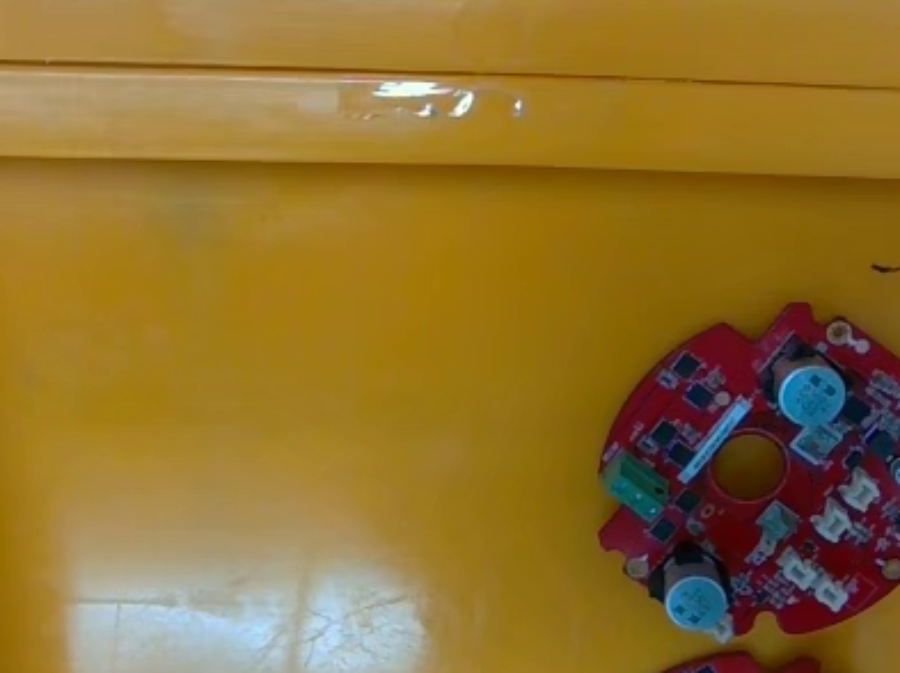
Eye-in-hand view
Input: Find the true width of the circuit board located at (855, 497).
[A] 1.1 cm
[B] 8.9 cm
[C] 2.2 cm
[D] 4.4 cm
Output: [B]
Input: From where this photo was taken, how far away is the circuit board located at (855, 497)?
[A] 5.8 cm
[B] 9.3 cm
[C] 23.9 cm
[D] 14.9 cm
Output: [C]
